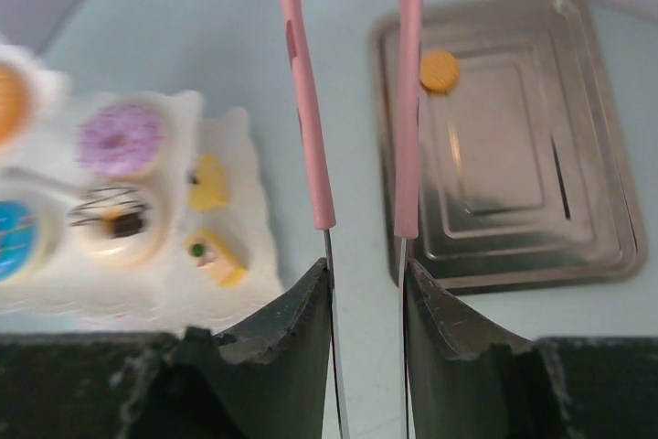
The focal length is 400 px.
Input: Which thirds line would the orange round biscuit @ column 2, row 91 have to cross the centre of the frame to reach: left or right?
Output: right
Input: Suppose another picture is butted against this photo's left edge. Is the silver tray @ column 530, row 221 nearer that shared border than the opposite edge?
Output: no
